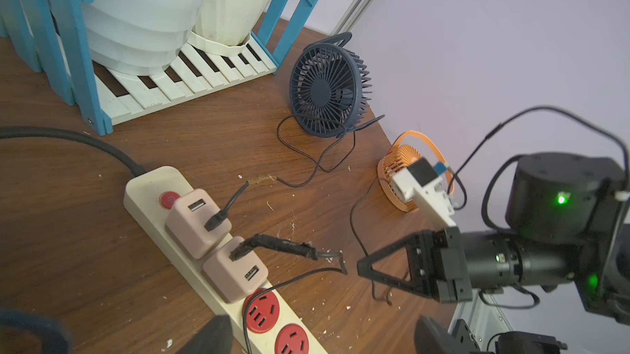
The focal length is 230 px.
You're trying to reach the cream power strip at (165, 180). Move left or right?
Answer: left
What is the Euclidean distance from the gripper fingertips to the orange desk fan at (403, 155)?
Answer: approx. 44.4 cm
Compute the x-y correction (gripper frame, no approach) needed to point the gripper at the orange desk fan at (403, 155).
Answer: 17.2 cm to the right; 7.9 cm down
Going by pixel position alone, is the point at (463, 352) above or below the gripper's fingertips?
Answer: below
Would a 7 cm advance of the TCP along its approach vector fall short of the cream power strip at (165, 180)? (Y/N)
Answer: Y
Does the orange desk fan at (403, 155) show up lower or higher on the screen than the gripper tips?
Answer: higher
